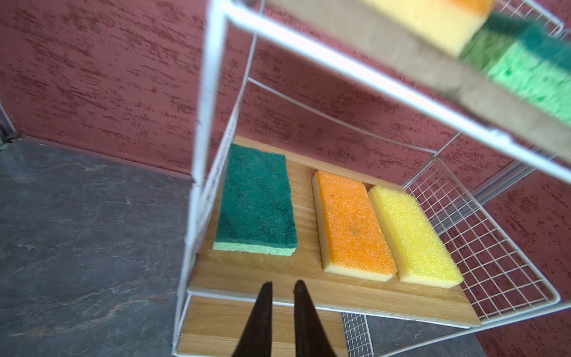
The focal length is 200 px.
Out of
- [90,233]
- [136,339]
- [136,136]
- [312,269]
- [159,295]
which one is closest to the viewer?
[312,269]

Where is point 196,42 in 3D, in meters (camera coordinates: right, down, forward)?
(-0.151, -0.214, 0.339)

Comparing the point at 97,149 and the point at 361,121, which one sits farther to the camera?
the point at 97,149

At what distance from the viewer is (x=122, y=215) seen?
39.6 cm

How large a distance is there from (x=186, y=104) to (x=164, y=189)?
0.191m

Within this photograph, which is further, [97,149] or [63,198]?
[97,149]

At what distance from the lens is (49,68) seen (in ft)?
1.183

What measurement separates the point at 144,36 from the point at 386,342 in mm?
711

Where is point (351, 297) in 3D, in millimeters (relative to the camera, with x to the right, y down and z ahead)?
(59, 100, 184)

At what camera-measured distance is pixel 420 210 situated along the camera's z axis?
0.281 m

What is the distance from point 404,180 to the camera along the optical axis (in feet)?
1.896

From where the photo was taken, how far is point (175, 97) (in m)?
0.399

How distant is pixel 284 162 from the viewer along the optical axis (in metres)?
0.249

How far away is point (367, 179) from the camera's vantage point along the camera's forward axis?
32.5 cm

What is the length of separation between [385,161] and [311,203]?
37.0 cm

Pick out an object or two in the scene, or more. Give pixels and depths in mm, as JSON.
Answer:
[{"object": "green sponge", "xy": [256, 201], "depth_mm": 194}]

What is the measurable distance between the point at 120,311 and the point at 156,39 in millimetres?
407

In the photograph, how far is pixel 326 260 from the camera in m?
0.190
